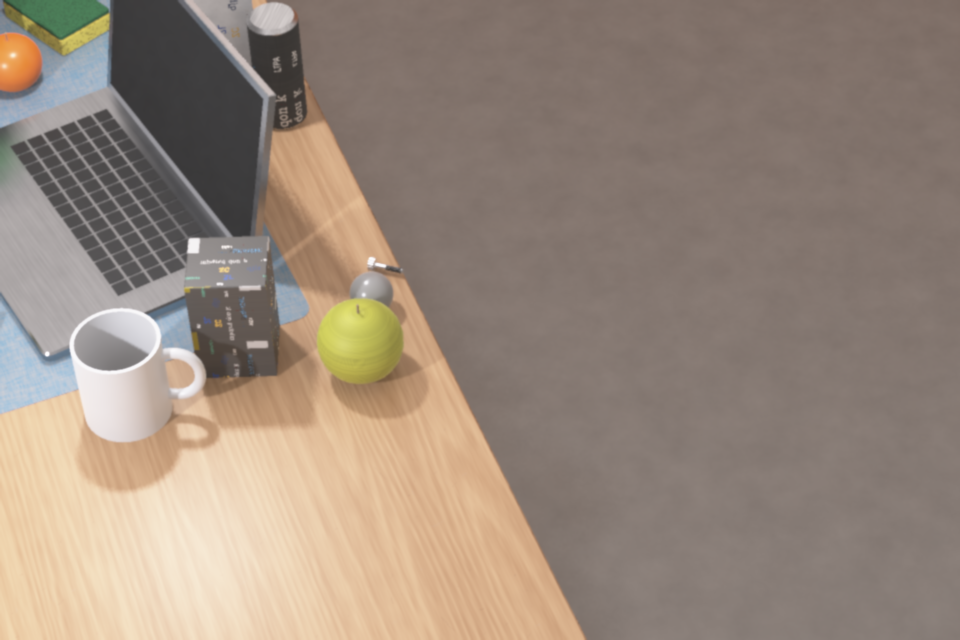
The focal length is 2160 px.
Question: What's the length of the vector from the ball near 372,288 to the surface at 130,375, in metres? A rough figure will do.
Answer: 0.3 metres

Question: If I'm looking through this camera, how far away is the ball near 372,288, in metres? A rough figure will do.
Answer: 2.1 metres

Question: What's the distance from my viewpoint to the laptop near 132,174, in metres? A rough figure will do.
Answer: 2.2 metres

